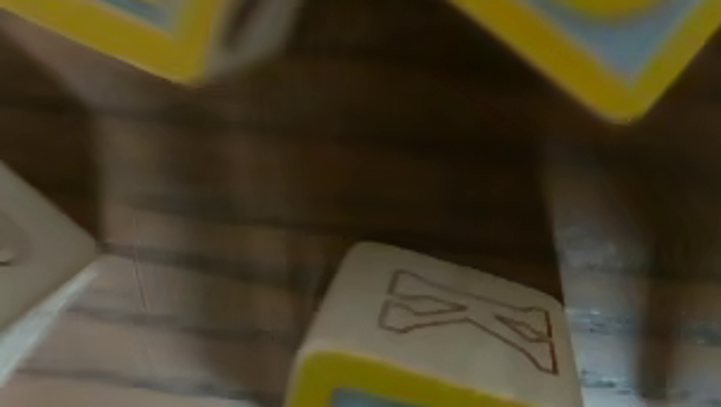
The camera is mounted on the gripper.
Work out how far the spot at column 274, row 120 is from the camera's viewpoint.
0.099 m

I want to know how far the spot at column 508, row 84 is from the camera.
0.094 m

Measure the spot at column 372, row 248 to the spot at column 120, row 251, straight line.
0.035 m

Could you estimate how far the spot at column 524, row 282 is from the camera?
0.100 m

